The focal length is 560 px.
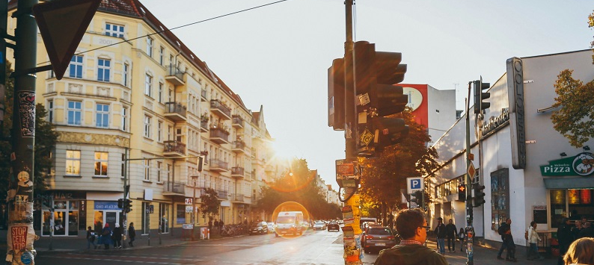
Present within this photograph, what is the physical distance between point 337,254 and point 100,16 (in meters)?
26.2

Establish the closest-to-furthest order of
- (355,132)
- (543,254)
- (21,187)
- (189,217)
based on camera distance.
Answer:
1. (21,187)
2. (355,132)
3. (543,254)
4. (189,217)

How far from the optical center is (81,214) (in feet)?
130

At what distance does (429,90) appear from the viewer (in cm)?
6939

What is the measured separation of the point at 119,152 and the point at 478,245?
25540 mm

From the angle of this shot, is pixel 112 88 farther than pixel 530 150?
Yes

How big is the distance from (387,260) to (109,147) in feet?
128

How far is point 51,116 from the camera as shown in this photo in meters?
39.1

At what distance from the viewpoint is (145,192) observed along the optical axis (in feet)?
120

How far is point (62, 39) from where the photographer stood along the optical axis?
187 inches

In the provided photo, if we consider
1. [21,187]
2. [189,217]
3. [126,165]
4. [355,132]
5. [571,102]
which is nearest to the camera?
[21,187]

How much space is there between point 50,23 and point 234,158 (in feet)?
241

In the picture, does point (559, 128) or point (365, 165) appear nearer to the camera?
point (559, 128)

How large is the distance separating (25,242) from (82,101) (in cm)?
3727

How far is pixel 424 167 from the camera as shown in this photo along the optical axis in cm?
4339

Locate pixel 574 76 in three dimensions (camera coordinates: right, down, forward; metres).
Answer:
(11.80, -2.38, 23.76)

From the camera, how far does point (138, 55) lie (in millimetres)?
43476

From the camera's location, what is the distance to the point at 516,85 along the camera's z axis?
23.8 metres

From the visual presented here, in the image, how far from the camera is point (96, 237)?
3565 centimetres

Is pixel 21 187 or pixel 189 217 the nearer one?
pixel 21 187

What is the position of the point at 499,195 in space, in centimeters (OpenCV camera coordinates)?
(1017, 316, 2811)

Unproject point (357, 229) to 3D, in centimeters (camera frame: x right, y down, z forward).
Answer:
(84, 133, 767)

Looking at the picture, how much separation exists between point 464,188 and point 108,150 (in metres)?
27.1
